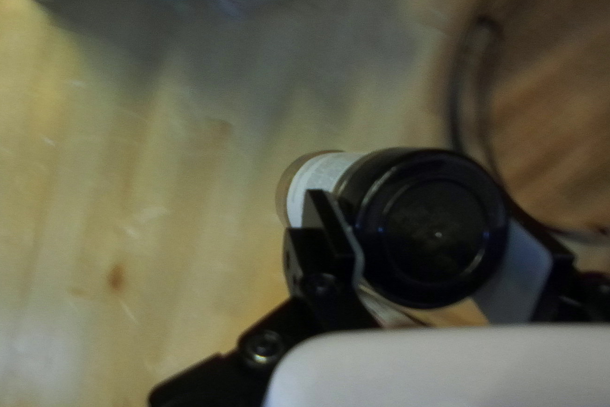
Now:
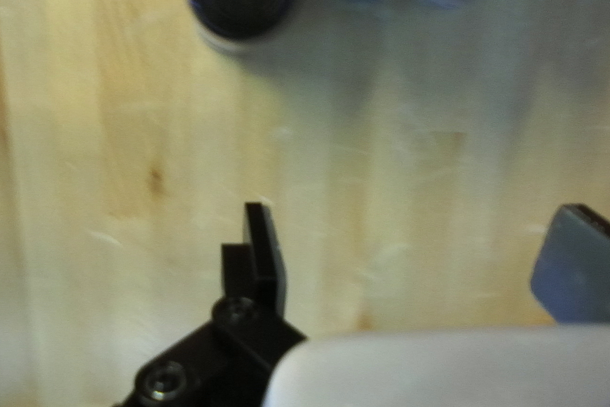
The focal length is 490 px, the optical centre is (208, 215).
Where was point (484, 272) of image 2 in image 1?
[234, 252]
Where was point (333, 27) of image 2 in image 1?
[133, 3]
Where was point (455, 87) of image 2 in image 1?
[228, 83]
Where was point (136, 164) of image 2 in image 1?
out of view
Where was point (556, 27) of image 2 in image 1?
[312, 56]
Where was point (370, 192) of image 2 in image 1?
[145, 157]
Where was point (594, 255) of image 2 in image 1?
on the gripper
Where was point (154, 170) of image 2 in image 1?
out of view
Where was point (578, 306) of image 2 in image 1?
on the gripper
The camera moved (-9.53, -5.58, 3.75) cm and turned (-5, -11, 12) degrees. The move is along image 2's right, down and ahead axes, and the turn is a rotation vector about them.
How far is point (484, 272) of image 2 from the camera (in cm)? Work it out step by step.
Same point in image 1: (234, 252)
Lens distortion: small
Without the rotation = (234, 252) rotated by (5, 11, -12) degrees = (333, 193)
Disparity in x = 333 - 484 = -151 px
Pixels from centre = 333 - 208 = 125 px
Depth = (focal length × move right - pixels from centre × move ahead) / disparity = (490 × (-9.53) - 125 × 3.75) / (-151) = (-4669.7 - 468.75) / (-151) = -5138.45 / (-151) = 34.0 cm
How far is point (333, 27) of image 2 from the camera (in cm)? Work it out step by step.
Same point in image 1: (133, 3)
Lens distortion: small
Without the rotation = (133, 3) rotated by (5, 11, -12) degrees = (178, -34)
Disparity in x = 178 - 333 = -155 px
Pixels from centre = 178 - 208 = -30 px
Depth = (focal length × move right - pixels from centre × move ahead) / disparity = (490 × (-9.53) - (-30) × 3.75) / (-155) = (-4669.7 - (-112.5)) / (-155) = -4557.2 / (-155) = 29.4 cm
